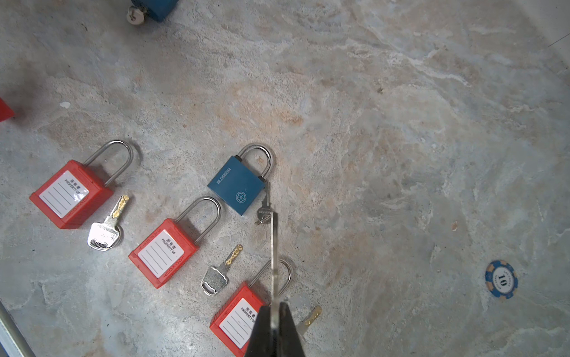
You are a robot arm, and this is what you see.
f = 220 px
- The surface at (x=86, y=239) or the surface at (x=378, y=270): which one is farther away from the camera?
- the surface at (x=378, y=270)
- Report the depth value at the surface at (x=222, y=146). Report lengths in mm.
- 233 mm
- Which object, the surface at (x=229, y=340) or the surface at (x=517, y=120), has more distance to the camera?
- the surface at (x=517, y=120)
- What's the z-distance of the surface at (x=301, y=32) from the camera? Report lengths in mm.
- 283 mm
- Report the depth value at the surface at (x=412, y=69). Report lengths in mm.
- 306 mm
- Give me the direct distance from the surface at (x=517, y=120) to the surface at (x=86, y=239). Report lengths in mm.
- 531 mm
- From the surface at (x=229, y=340), how far is the surface at (x=412, y=69)? Report lengths in mm.
- 361 mm
